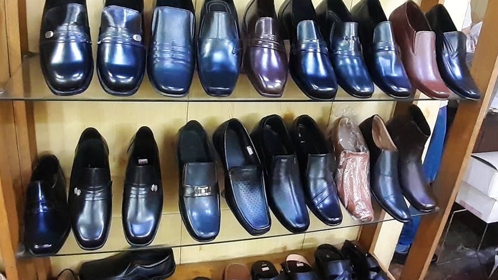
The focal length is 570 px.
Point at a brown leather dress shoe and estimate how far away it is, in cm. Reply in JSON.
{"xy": [412, 157], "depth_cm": 141.8}
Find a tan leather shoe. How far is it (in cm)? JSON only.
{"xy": [353, 169], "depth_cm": 138.6}
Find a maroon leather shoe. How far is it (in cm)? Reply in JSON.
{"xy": [264, 46], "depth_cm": 117.5}
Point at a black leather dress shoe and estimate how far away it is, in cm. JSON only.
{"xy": [65, 36], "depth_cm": 106.9}
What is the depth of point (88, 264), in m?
1.466
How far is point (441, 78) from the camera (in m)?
1.275
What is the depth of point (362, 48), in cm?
127.8
